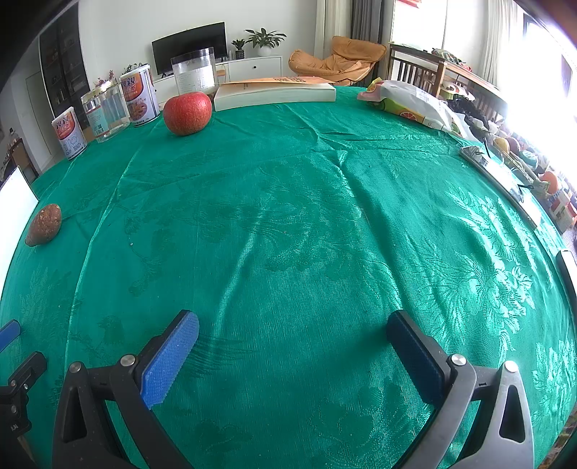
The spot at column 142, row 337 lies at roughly 10.2 cm from the camera.
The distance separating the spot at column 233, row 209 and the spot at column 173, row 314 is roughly 8.6 cm.
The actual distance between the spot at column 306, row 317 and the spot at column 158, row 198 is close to 16.3 cm.
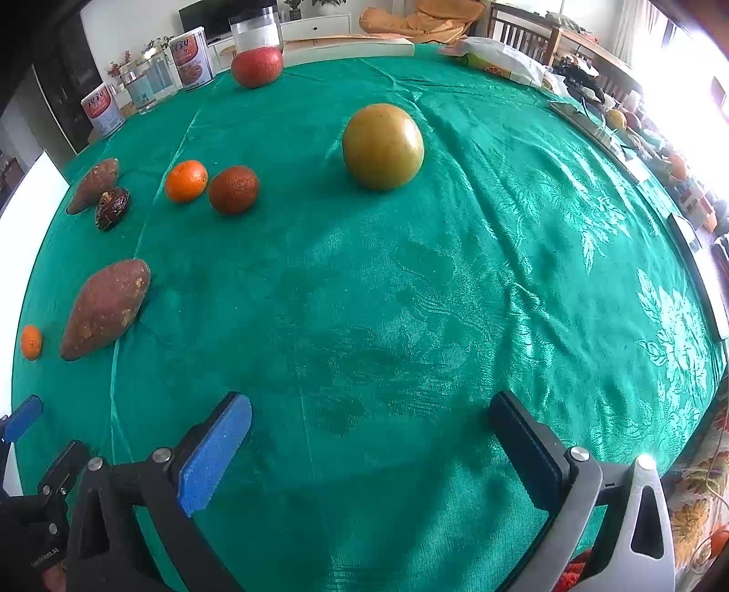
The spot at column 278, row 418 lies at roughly 10.8 cm from the camera.
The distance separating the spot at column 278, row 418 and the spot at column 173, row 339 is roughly 7.3 cm.
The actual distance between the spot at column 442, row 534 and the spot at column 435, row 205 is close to 16.8 cm.
